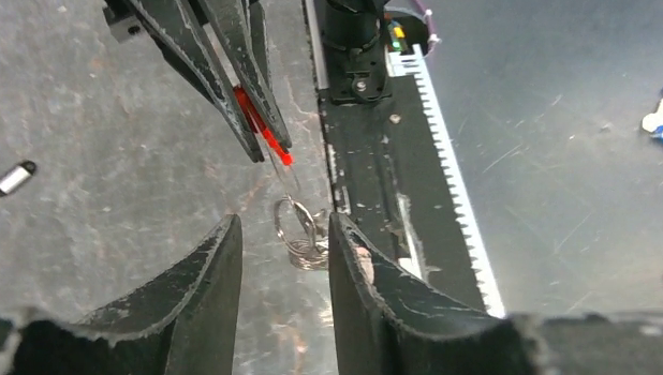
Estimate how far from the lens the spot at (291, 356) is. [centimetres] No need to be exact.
39cm
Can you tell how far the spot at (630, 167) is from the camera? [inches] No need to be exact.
19in
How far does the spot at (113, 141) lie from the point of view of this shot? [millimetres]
484mm
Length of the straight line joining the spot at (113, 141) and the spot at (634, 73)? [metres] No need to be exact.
0.59m
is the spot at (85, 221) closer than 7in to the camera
no
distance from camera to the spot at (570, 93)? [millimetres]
535mm
